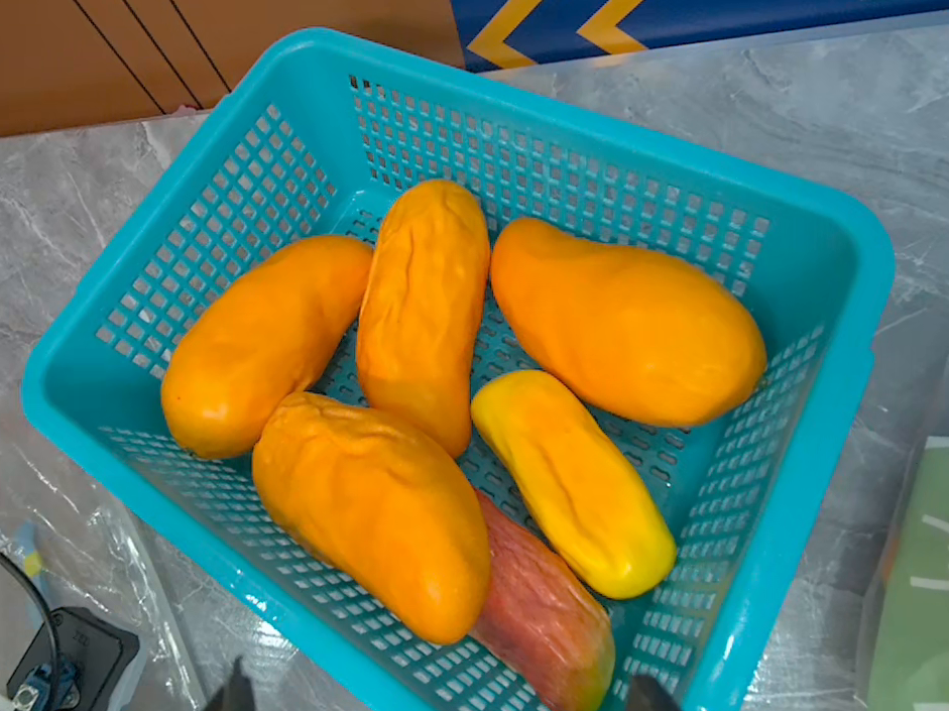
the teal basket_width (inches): 14.0
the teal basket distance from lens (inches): 17.3
